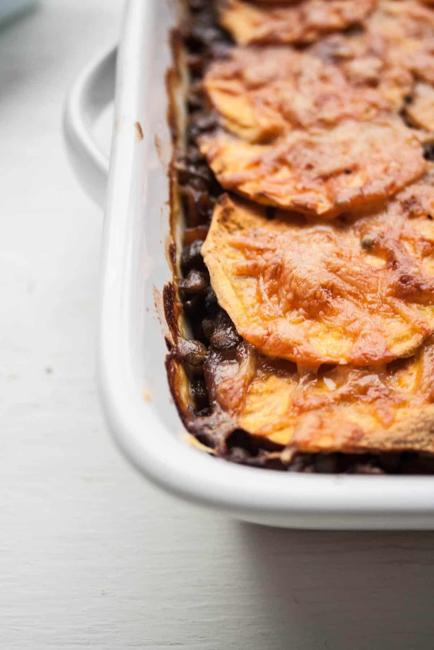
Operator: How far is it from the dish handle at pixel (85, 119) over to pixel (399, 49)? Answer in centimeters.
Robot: Just about 14.8 centimeters.
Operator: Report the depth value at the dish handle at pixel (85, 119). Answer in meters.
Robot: It's about 0.358 meters away.
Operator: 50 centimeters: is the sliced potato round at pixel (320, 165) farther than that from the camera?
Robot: Nope.
